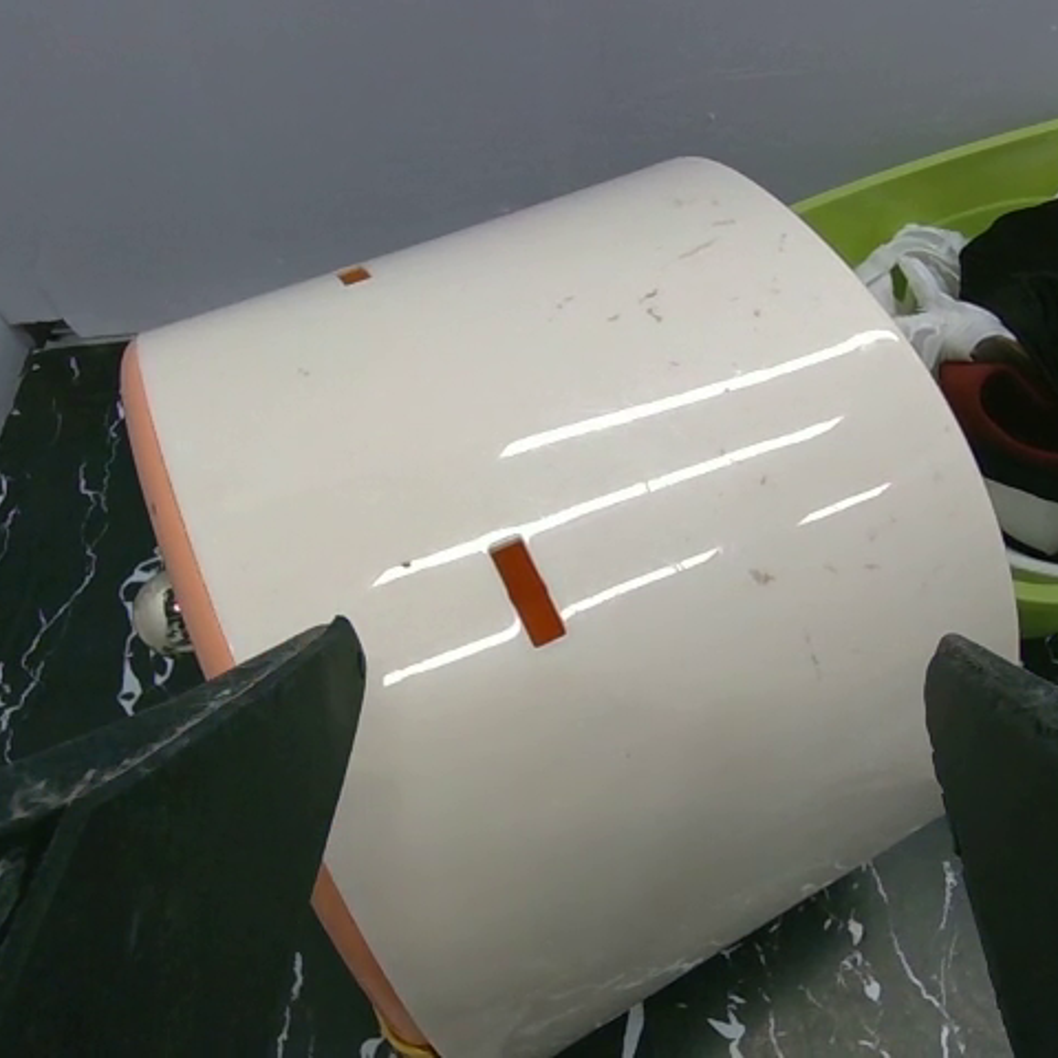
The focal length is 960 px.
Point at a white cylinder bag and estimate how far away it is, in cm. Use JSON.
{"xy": [567, 441], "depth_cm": 20.5}
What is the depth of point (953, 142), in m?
0.58
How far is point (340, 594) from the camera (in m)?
0.19
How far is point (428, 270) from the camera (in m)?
0.24
